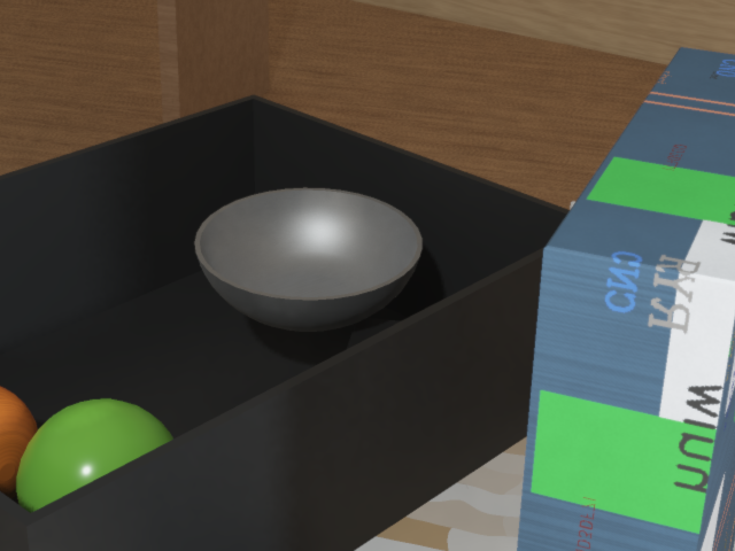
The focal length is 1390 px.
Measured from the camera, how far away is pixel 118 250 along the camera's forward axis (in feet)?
3.069

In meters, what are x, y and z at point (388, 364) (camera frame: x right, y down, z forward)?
(0.011, 0.044, 0.694)

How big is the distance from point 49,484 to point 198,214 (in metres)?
0.347

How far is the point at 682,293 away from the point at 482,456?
1.415ft

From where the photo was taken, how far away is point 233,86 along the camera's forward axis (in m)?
2.933

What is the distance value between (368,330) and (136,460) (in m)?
0.258

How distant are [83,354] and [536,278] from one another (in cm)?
30.5

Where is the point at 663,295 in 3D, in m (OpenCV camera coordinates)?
(0.080, 0.005, 0.377)

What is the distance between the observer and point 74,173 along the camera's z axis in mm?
886

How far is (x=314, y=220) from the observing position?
2.924 ft

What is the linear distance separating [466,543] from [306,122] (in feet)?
1.123

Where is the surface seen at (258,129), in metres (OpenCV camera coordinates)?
(-0.077, -0.104, 0.989)

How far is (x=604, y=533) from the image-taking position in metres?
0.417

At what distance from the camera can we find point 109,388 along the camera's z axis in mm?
857

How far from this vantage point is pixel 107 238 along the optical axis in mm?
924

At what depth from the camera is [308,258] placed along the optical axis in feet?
2.906

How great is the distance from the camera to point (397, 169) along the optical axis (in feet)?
2.970
